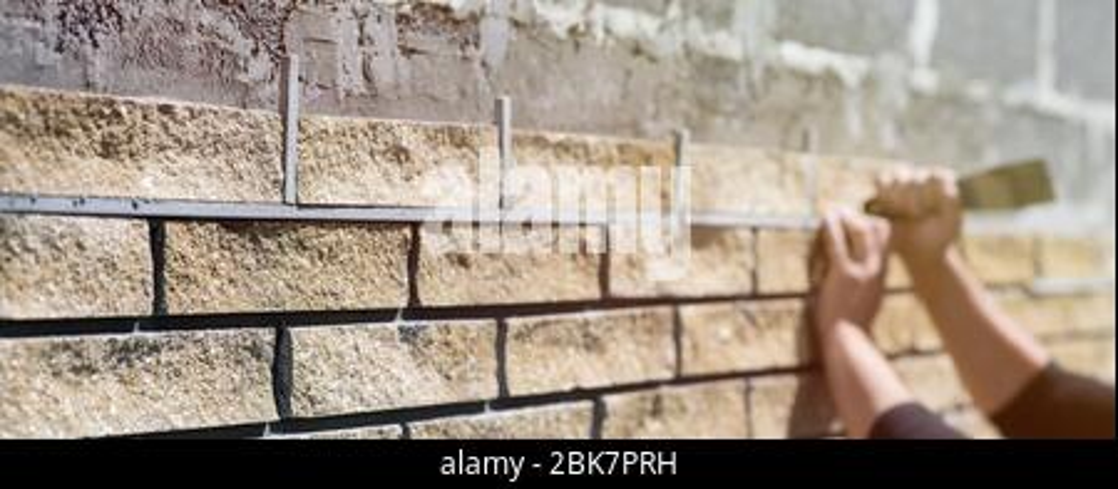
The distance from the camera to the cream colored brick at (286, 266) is 1.39 m.
